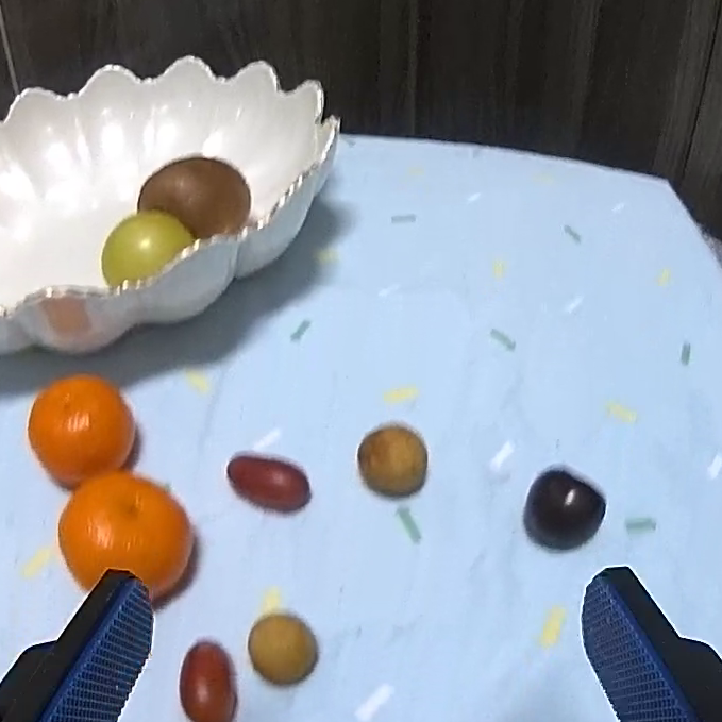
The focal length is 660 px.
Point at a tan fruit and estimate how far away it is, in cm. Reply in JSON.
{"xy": [283, 648], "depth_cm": 19.2}
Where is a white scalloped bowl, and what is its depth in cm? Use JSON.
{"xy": [6, 220], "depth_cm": 38.2}
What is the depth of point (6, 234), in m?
0.376
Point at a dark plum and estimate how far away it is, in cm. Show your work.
Position in the image: (565, 506)
Edges: (545, 546), (580, 477)
Size in the image = √((580 − 545)² + (546 − 477)²) = 77 px
Actual size ≈ 2.8 cm
Depth = focal length × actual size / size in the image = 660 × 2.8 / 77 = 24.0 cm
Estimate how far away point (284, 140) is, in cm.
38.2
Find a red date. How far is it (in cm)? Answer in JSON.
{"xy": [207, 683], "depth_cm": 18.6}
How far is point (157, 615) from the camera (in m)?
0.214
